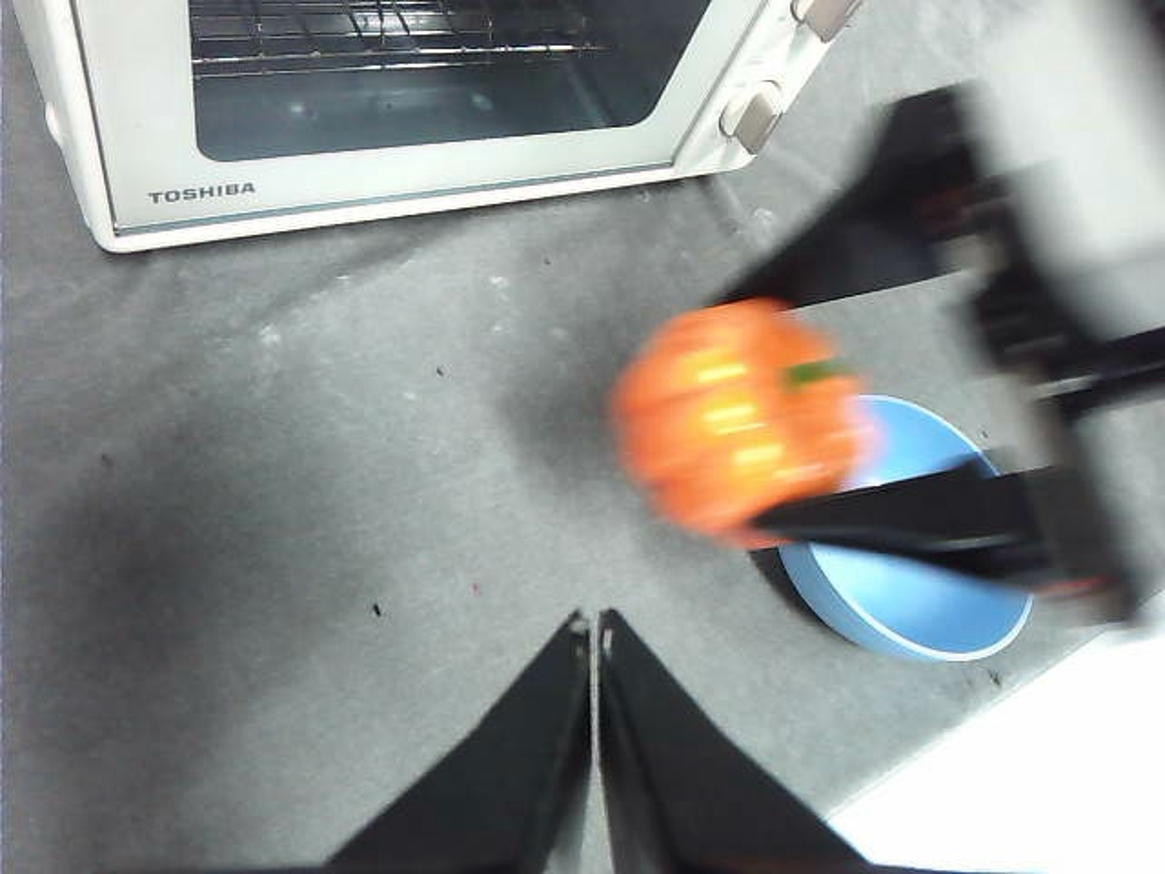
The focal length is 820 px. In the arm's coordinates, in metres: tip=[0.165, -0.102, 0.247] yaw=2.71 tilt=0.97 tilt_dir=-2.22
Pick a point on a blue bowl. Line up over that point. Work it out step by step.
Blue bowl: pixel (896, 605)
Where the gripper would land: (410, 847)
Gap right in the image ~ 0.233 m
Gap up in the image ~ 0.120 m
Image right, in the arm's axes = (cos(yaw), sin(yaw)) = (cos(2.71), sin(2.71)) = (-0.908, 0.418)
Image up, in the arm's axes = (-sin(yaw), cos(yaw)) = (-0.418, -0.908)
Move = gap right * image right + gap up * image up = 0.233 * (-0.908, 0.418) + 0.120 * (-0.418, -0.908) = (-0.262, -0.012) m
Target = tip + move = (0.165, -0.102) + (-0.262, -0.012) = (-0.097, -0.114) m
Length of the move = sqrt((-0.262)**2 + (-0.012)**2) = 0.262 m
Lined up to begin with (within 0.02 m)? 0.262 >= 0.02, so no
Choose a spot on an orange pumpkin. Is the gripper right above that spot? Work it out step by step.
Orange pumpkin: pixel (738, 419)
Where the gripper would land: (410, 847)
Gap right in the image ~ 0.057 m
Gap up in the image ~ 0.088 m
Image right, in the arm's axes = (cos(yaw), sin(yaw)) = (cos(2.71), sin(2.71)) = (-0.908, 0.418)
Image up, in the arm's axes = (-sin(yaw), cos(yaw)) = (-0.418, -0.908)
Move = gap right * image right + gap up * image up = 0.057 * (-0.908, 0.418) + 0.088 * (-0.418, -0.908) = (-0.089, -0.056) m
Target = tip + move = (0.165, -0.102) + (-0.089, -0.056) = (0.076, -0.158) m
Length of the move = sqrt((-0.089)**2 + (-0.056)**2) = 0.105 m
Lined up (within 0.02 m)? 0.105 >= 0.02, so no
